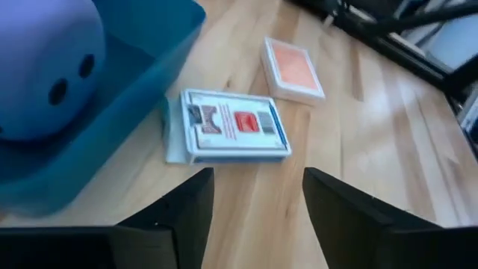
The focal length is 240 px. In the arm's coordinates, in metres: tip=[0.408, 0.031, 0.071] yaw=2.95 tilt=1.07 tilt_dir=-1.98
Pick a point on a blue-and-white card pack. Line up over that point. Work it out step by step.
Blue-and-white card pack: at (233, 125)
Where the gripper would land: (212, 233)
Offset right in the image ≈ 0.005 m
Offset up in the image ≈ 0.084 m
Image right, in the arm's axes = (cos(yaw), sin(yaw)) = (cos(2.95), sin(2.95)) = (-0.982, 0.190)
Image up, in the arm's axes = (-sin(yaw), cos(yaw)) = (-0.190, -0.982)
Move = offset right × image right + offset up × image up = 0.005 × (-0.982, 0.190) + 0.084 × (-0.190, -0.982) = (-0.021, -0.082) m
Goal = tip + move = (0.408, 0.031) + (-0.021, -0.082) = (0.387, -0.051) m
Distance to move = √((-0.021)² + (-0.082)²) = 0.085 m
Lined up already (within 0.02 m)? 0.085 ≥ 0.02, so no
